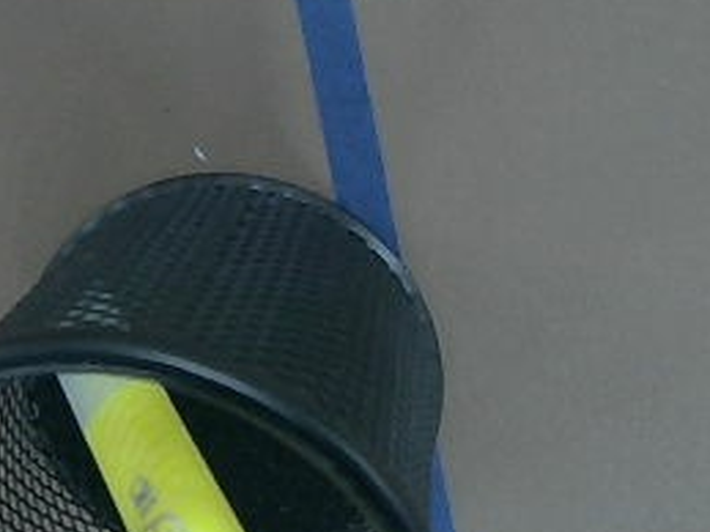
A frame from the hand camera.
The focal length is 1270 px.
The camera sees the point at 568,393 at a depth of 250 mm.
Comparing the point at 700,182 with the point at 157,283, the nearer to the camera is the point at 157,283.
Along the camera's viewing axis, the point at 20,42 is 234 mm out.
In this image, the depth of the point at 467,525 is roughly 259 mm.
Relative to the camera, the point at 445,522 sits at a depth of 259 mm.
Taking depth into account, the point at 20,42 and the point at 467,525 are 128 mm apart.
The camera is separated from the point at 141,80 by 235 mm.
